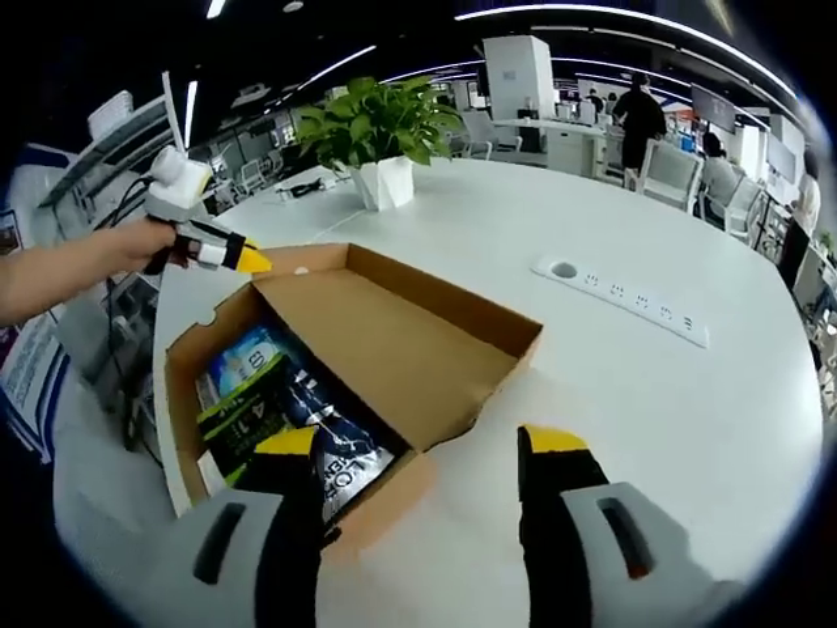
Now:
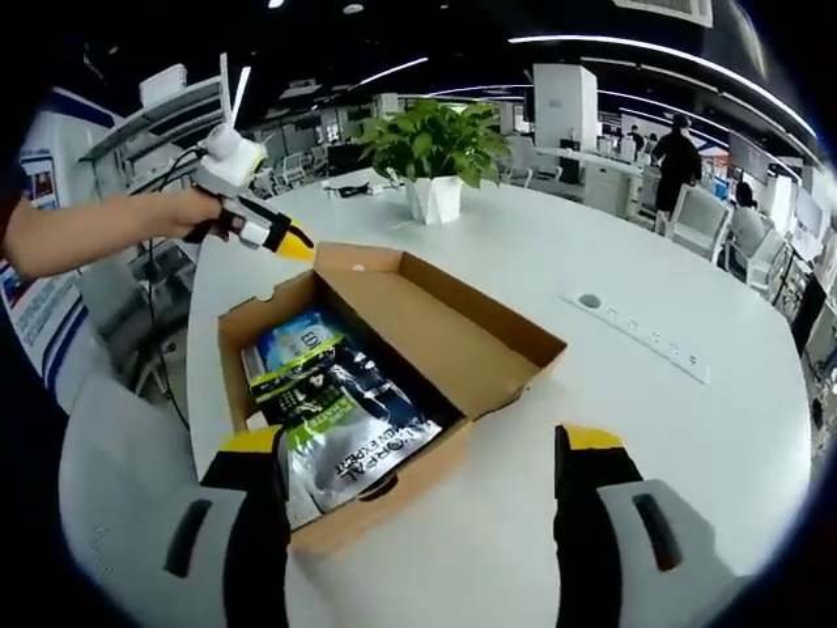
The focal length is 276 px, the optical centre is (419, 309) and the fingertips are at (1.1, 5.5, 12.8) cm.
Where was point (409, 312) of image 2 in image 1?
[354, 313]
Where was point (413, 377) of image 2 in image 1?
[353, 400]
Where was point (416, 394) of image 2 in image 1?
[361, 417]
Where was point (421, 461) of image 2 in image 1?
[373, 498]
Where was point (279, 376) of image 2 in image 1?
[223, 408]
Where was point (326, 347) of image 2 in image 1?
[268, 368]
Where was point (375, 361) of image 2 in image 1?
[317, 380]
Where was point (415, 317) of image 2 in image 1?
[359, 319]
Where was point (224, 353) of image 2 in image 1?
[171, 389]
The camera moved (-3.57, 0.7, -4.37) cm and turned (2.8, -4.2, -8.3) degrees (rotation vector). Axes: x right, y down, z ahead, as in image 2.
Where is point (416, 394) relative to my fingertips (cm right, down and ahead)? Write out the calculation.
In image 1: (361, 417)
Lens distortion: too large to triangulate
Depth ≈ 22.5 cm
Right of the camera ≈ -0.3 cm
Down from the camera ≈ 7.1 cm
Offset = (right, down, depth) − fingertips = (-0.3, 7.1, 22.5) − (1.1, 5.5, 12.8) = (-1.4, 1.6, 9.7) cm
Between the fingers? no
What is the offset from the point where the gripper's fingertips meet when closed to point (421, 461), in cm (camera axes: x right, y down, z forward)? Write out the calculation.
In image 1: (373, 498)
Lens distortion: too large to triangulate
Depth ≈ 15.5 cm
Right of the camera ≈ 0.1 cm
Down from the camera ≈ 9.5 cm
Offset = (right, down, depth) − fingertips = (0.1, 9.5, 15.5) − (1.1, 5.5, 12.8) = (-1.0, 4.0, 2.7) cm
Between the fingers? no
